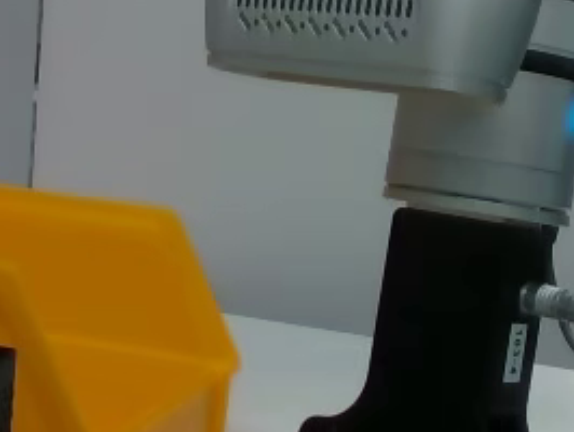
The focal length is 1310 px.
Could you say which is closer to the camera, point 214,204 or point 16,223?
point 16,223

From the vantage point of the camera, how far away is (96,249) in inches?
21.85

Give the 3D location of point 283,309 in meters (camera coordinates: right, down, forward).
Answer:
(-0.002, 0.068, 0.949)

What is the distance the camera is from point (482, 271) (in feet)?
1.234

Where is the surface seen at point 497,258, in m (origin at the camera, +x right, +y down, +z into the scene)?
(0.060, 0.012, 0.376)

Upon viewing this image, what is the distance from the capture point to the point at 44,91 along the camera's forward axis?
929 mm

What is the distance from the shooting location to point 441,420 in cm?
38.2

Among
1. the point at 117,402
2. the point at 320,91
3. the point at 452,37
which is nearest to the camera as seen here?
the point at 452,37

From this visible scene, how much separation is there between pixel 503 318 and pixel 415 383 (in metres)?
0.032

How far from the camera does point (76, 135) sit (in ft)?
3.062

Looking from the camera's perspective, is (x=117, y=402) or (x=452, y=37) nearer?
(x=452, y=37)

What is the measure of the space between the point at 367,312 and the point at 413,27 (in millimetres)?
607

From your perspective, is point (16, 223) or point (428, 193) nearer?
point (428, 193)

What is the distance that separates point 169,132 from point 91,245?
1.255ft

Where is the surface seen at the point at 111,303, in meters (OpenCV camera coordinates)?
(-0.074, 0.037, 0.556)

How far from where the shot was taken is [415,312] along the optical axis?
385 mm

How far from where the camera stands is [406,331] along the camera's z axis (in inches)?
15.24

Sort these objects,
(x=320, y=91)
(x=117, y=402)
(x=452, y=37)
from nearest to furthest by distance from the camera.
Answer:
(x=452, y=37) → (x=117, y=402) → (x=320, y=91)

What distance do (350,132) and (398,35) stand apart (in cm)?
57.1

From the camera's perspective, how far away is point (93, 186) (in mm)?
939

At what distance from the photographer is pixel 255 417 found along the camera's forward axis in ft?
2.202

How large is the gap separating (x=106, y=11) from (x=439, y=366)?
0.593m

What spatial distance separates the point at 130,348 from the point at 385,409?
189 mm
